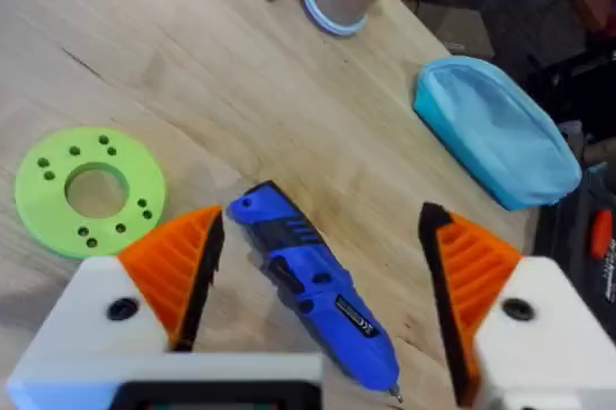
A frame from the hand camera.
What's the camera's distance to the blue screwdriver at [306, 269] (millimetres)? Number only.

321

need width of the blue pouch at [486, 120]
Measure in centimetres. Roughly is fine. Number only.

10

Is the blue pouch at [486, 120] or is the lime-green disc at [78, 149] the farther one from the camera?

blue pouch

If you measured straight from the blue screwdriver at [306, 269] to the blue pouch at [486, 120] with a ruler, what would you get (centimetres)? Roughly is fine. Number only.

28

